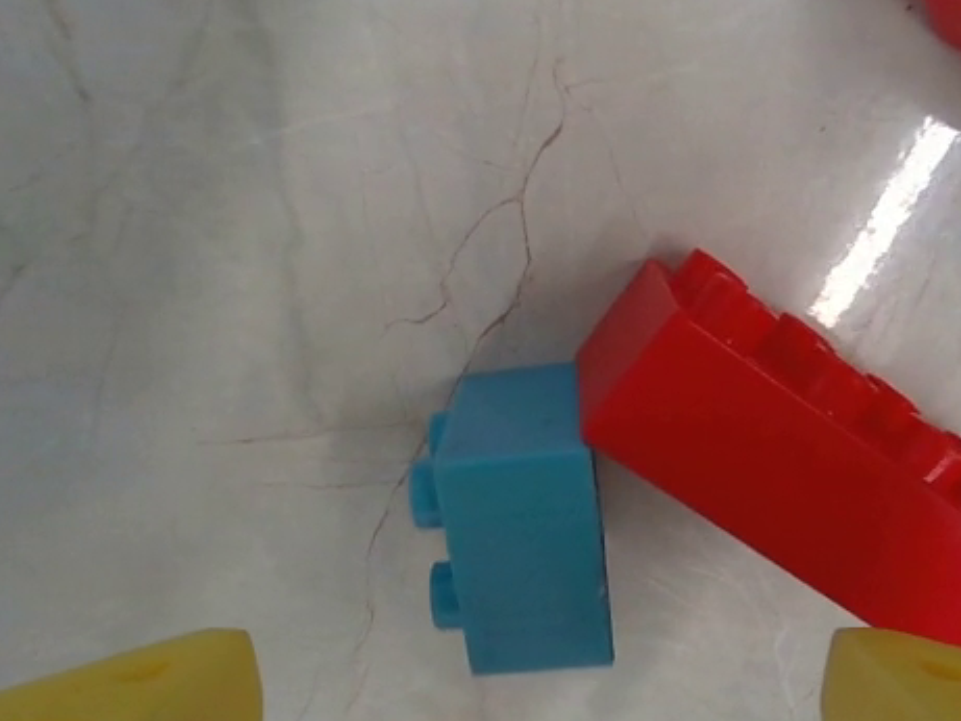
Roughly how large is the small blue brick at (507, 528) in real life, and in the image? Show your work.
True size ≈ 4.2 cm
Opposite edges: (488, 373), (525, 669)
Size in the image = √((525 - 488)² + (669 - 373)²) = 298 px
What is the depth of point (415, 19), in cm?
11.1
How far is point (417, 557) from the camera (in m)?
0.138
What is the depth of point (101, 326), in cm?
12.7
